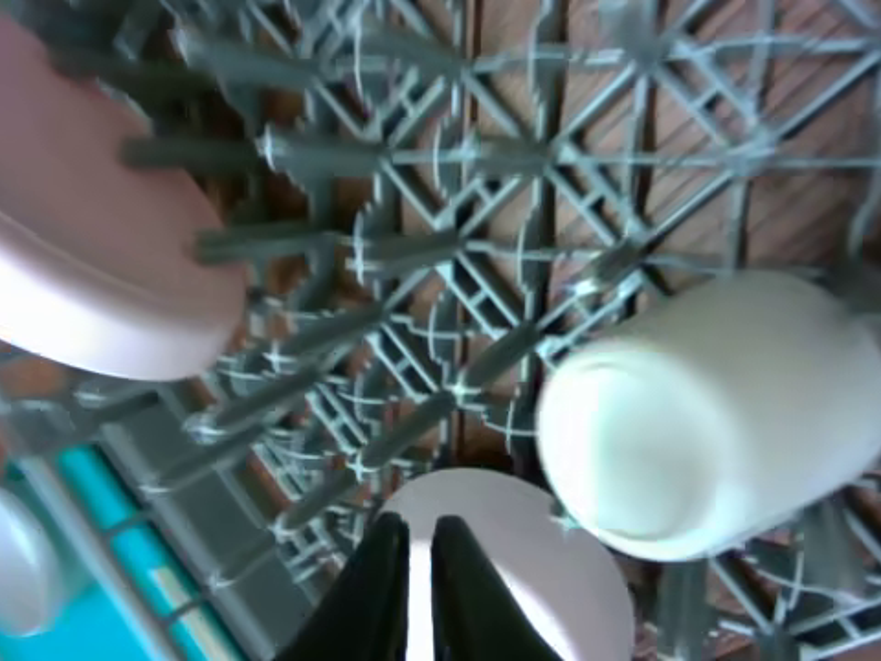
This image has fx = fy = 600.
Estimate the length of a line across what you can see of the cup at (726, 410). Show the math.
Physical size ≈ 10.9 cm
Edges: (558, 495), (875, 336)
Size in pixels = √((875 − 558)² + (495 − 336)²) = 355 px
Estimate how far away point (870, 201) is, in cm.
20.1
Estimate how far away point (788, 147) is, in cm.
20.9
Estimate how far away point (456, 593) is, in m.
0.07
